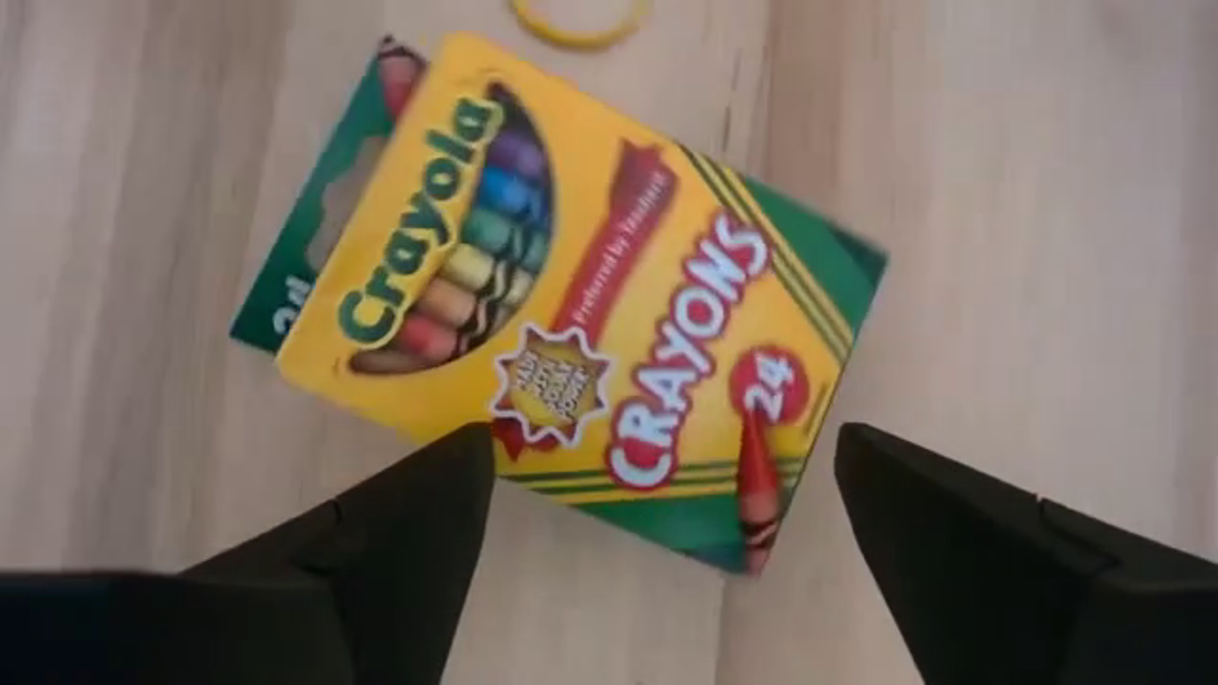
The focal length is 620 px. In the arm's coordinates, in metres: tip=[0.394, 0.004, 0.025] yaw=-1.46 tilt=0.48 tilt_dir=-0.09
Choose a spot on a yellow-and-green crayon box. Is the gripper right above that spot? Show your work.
Yellow-and-green crayon box: at (569, 303)
Where the gripper would land: (669, 455)
Error right in the image ≈ -0.018 m
Error up in the image ≈ 0.026 m
Image right, in the arm's axes = (cos(yaw), sin(yaw)) = (cos(-1.46), sin(-1.46)) = (0.111, -0.994)
Image up, in the arm's axes = (-sin(yaw), cos(yaw)) = (0.994, 0.111)
Move = error right × image right + error up × image up = -0.018 × (0.111, -0.994) + 0.026 × (0.994, 0.111) = (0.024, 0.021) m
Goal = tip + move = (0.394, 0.004) + (0.024, 0.021) = (0.418, 0.025) m
Distance to move = √(0.024² + 0.021²) = 0.032 m
Lined up (within 0.02 m)? 0.032 ≥ 0.02, so no
